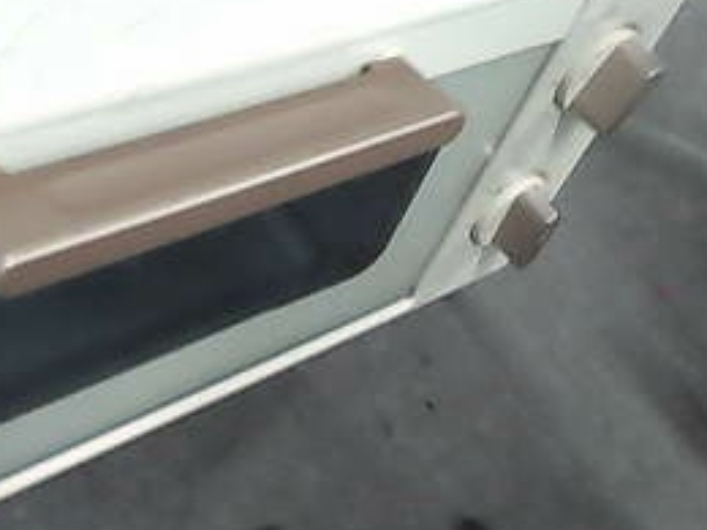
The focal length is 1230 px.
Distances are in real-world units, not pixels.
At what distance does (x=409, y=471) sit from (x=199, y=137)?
235 mm

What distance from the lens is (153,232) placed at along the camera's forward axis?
0.883 feet

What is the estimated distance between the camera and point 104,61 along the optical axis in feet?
0.892

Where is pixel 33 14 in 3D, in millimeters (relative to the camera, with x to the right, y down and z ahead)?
(-70, -55, 274)

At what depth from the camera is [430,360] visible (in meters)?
0.526

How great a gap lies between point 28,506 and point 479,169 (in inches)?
7.66

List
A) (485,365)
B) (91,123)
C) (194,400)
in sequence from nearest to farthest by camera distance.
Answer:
(91,123), (194,400), (485,365)

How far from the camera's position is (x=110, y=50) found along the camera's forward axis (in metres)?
0.274

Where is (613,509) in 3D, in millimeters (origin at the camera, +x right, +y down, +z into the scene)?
(107, 101, 505)

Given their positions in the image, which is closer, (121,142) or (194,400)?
(121,142)

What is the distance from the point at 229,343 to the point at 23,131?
0.180 meters

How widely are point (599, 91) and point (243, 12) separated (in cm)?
16.8

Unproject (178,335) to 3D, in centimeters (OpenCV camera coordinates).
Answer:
(-5.6, 2.2, 39.2)

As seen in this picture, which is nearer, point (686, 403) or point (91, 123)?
point (91, 123)

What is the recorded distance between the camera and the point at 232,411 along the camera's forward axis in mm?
475

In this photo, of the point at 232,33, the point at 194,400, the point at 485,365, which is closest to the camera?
the point at 232,33

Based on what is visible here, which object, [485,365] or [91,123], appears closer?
[91,123]

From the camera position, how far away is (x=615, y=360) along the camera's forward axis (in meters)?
0.563

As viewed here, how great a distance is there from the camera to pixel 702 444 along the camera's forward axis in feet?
1.794

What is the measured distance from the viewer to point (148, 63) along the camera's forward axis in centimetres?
27.6

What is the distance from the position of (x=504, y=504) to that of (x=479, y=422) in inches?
1.49

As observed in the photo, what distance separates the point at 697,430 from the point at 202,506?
235 mm

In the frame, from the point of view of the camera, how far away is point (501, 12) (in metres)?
0.351
